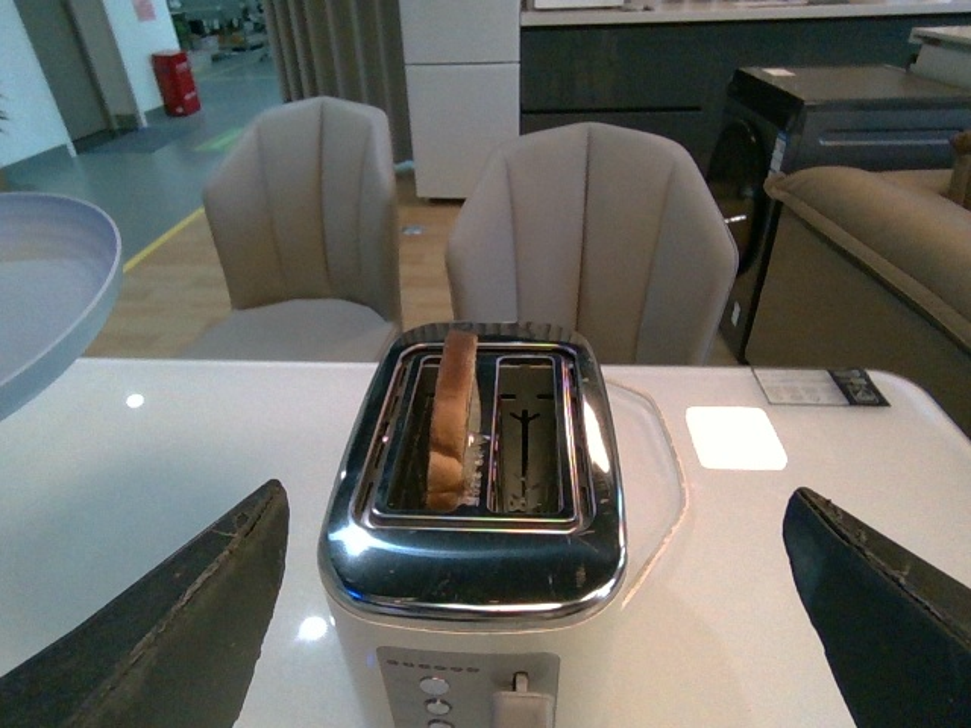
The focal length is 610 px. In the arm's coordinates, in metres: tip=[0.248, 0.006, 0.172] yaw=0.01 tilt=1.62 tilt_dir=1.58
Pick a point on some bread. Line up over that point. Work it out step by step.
Bread: pixel (452, 417)
Where the gripper would land: below the image
Error right in the image: about -0.030 m
Error up in the image: about 0.196 m
Image right, in the arm's axes = (cos(yaw), sin(yaw)) = (cos(0.01), sin(0.01)) = (1.000, 0.010)
Image up, in the arm's axes = (-sin(yaw), cos(yaw)) = (-0.010, 1.000)
Move = error right * image right + error up * image up = -0.030 * (1.000, 0.010) + 0.196 * (-0.010, 1.000) = (-0.032, 0.196) m
Goal = tip + move = (0.248, 0.006) + (-0.032, 0.196) = (0.216, 0.202) m
Length of the move = sqrt((-0.032)^2 + 0.196^2) = 0.199 m
Already lined up (within 0.02 m)? 0.199 >= 0.02, so no
